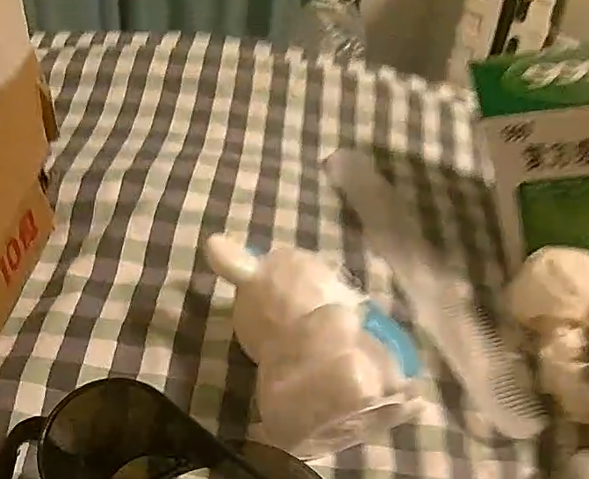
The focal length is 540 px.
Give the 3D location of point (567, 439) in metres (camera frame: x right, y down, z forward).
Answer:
(0.103, 0.066, 0.171)

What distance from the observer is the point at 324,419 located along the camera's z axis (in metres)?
0.13

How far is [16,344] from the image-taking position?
0.18 metres

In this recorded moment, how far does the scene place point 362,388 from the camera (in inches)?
4.85

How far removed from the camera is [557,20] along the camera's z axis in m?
1.31

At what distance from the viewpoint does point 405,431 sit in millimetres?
177

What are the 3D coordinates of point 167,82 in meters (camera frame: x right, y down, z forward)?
(-0.071, -0.095, 0.306)

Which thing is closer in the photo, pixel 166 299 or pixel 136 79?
pixel 166 299

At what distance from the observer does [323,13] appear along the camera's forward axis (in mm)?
1305

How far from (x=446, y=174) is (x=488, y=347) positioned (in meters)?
0.12

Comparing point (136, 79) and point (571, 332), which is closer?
point (571, 332)

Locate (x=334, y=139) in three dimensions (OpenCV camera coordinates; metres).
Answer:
(0.023, -0.056, 0.298)

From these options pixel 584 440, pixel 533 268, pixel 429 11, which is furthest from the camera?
pixel 429 11

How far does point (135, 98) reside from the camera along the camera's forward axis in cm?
29.4

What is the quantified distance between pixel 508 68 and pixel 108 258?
185mm

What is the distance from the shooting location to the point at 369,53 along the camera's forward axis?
1.81 metres

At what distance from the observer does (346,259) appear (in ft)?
0.77

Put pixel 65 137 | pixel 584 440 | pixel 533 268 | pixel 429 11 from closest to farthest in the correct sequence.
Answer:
pixel 584 440
pixel 533 268
pixel 65 137
pixel 429 11

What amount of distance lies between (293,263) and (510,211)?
10.8cm

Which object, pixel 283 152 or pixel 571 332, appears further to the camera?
pixel 283 152

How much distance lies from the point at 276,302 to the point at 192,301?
67 mm

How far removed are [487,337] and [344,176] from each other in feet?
0.36

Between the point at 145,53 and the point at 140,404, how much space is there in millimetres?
273
